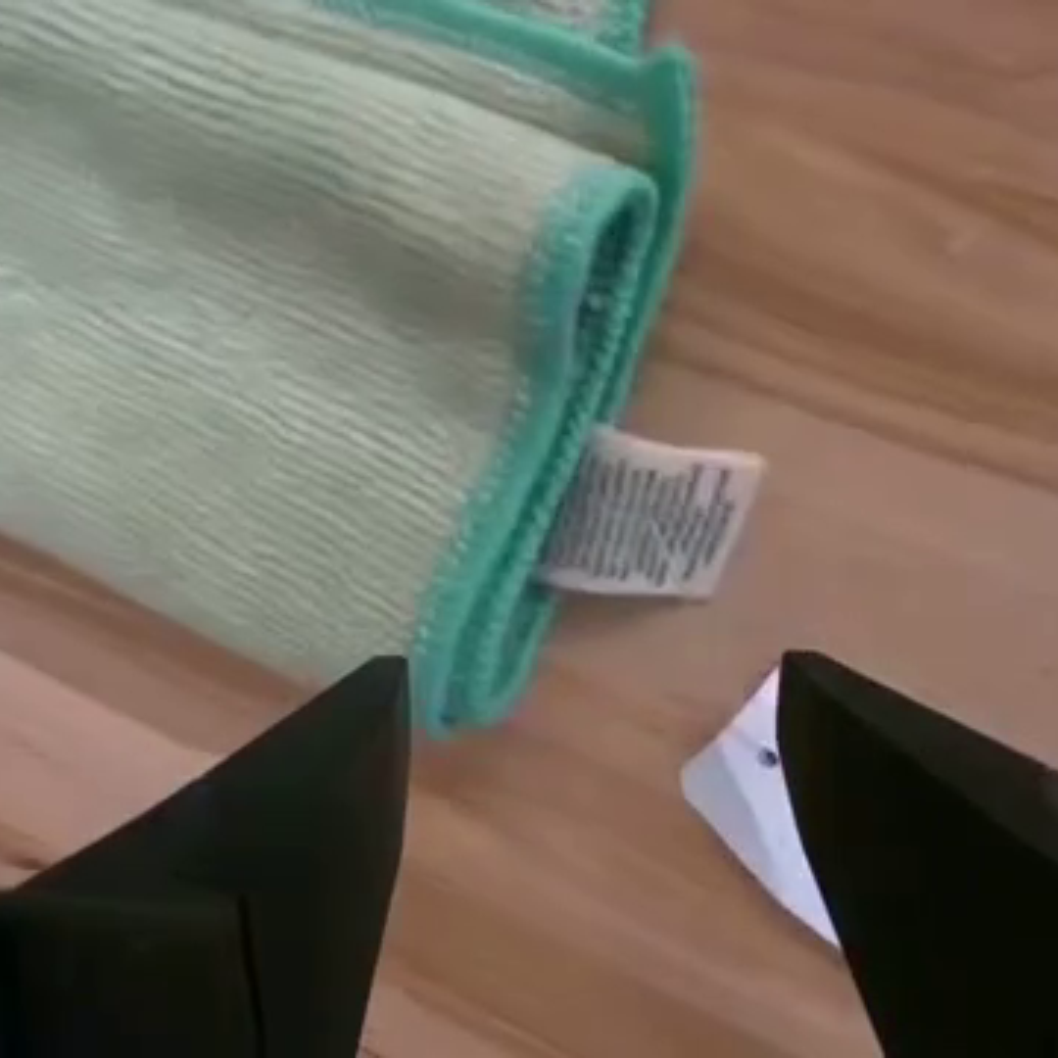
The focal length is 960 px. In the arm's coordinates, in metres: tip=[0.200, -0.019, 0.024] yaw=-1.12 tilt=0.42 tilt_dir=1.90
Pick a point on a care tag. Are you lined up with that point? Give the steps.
Care tag: at (650, 515)
Where the gripper would land: (680, 593)
Gap right in the picture ≈ -0.005 m
Gap up in the picture ≈ 0.012 m
Picture right, in the arm's axes = (cos(yaw), sin(yaw)) = (cos(-1.12), sin(-1.12)) = (0.436, -0.900)
Picture up, in the arm's axes = (-sin(yaw), cos(yaw)) = (0.900, 0.436)
Move = gap right * picture right + gap up * picture up = -0.005 * (0.436, -0.900) + 0.012 * (0.900, 0.436) = (0.009, 0.010) m
Target = tip + move = (0.200, -0.019) + (0.009, 0.010) = (0.209, -0.009) m
Length of the move = sqrt(0.009^2 + 0.010^2) = 0.013 m
Lined up (within 0.02 m)? 0.013 < 0.02, so yes
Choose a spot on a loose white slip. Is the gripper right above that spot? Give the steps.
Loose white slip: at (759, 794)
Where the gripper would land: (680, 593)
Gap right in the picture ≈ 0.013 m
Gap up in the picture ≈ -0.031 m
Picture right, in the arm's axes = (cos(yaw), sin(yaw)) = (cos(-1.12), sin(-1.12)) = (0.436, -0.900)
Picture up, in the arm's axes = (-sin(yaw), cos(yaw)) = (0.900, 0.436)
Move = gap right * picture right + gap up * picture up = 0.013 * (0.436, -0.900) + (-0.031) * (0.900, 0.436) = (-0.022, -0.025) m
Target = tip + move = (0.200, -0.019) + (-0.022, -0.025) = (0.178, -0.044) m
Length of the move = sqrt((-0.022)^2 + (-0.025)^2) = 0.033 m
Lined up (within 0.02 m)? 0.033 >= 0.02, so no
